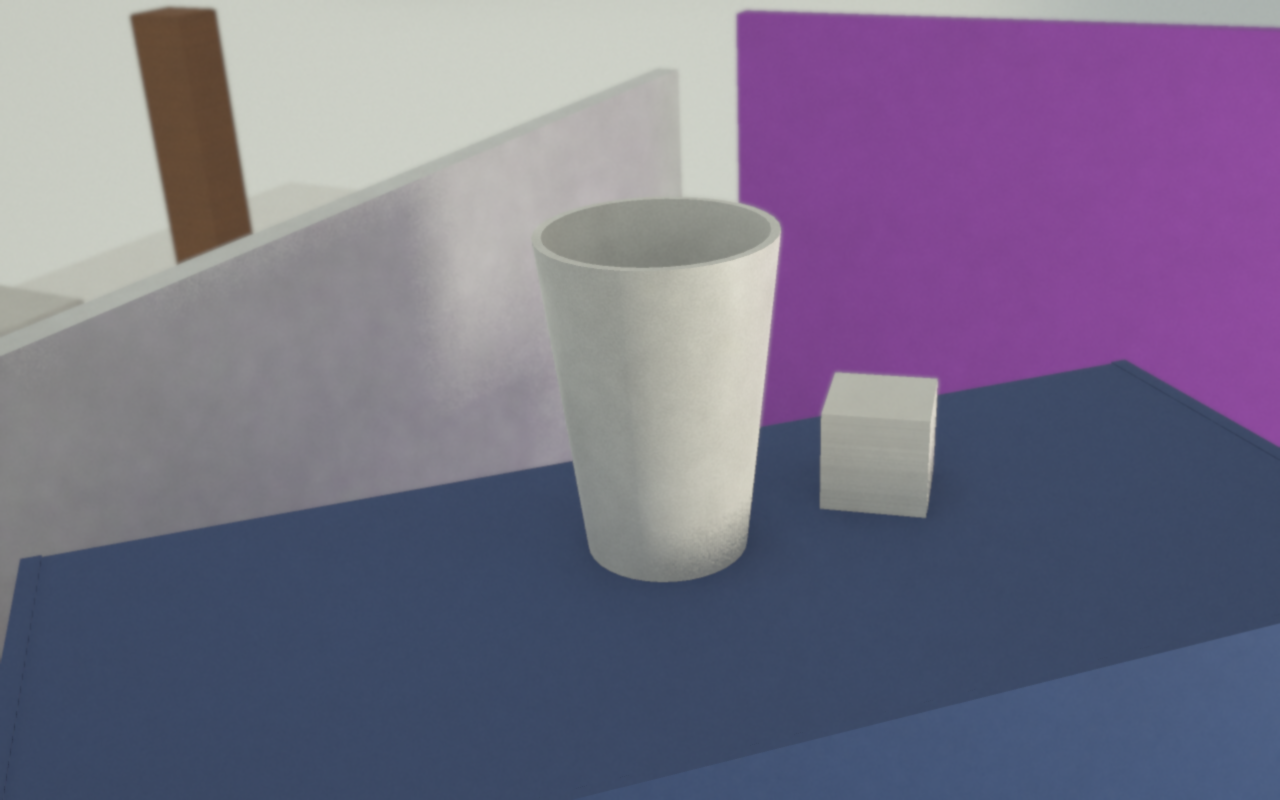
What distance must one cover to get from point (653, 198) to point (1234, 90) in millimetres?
632

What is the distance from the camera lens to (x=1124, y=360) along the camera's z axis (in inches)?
23.66

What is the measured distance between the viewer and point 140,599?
45.4 centimetres

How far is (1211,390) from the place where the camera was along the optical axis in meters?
1.016

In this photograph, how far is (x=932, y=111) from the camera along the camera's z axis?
103.3 cm

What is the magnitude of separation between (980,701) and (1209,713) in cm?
8.6

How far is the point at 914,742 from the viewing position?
1.264 ft

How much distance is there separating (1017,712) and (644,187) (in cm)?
77.9

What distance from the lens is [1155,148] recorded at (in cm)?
96.8

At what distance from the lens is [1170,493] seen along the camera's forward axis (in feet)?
1.609

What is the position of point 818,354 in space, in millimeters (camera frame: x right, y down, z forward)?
(152, -39, 1159)

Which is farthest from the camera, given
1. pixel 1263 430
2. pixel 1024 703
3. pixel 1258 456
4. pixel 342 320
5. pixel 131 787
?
pixel 1263 430

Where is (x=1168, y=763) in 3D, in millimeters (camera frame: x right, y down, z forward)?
(164, 113, 423)

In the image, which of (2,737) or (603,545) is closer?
(2,737)

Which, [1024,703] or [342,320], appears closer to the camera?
[1024,703]

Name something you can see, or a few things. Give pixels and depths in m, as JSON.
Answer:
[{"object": "block", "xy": [878, 444], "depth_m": 0.475}]

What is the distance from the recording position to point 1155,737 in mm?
416

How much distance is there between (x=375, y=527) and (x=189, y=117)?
7.159ft
